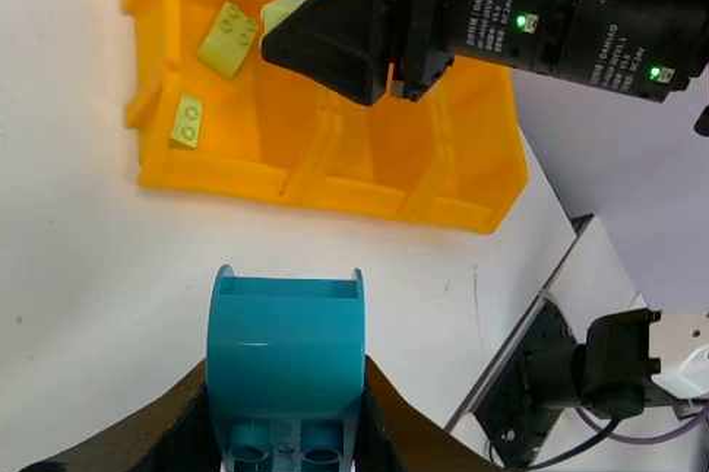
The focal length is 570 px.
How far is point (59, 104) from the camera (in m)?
0.367
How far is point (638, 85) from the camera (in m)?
0.238
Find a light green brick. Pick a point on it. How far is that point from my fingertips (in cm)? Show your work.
Where the fingertips would meet: at (289, 362), depth ≈ 14.9 cm
Light green brick: at (224, 48), depth ≈ 43.2 cm
Ahead = object depth − fingertip depth = 43.2 − 14.9 = 28.3 cm
Right of the fingertips ≈ -6.1 cm
Down from the fingertips ≈ -20.4 cm
Total distance = √(ahead² + right² + down²) = √(28.3² + (-6.1)² + (-20.4)²) = 35.4 cm
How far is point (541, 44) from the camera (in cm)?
24.4
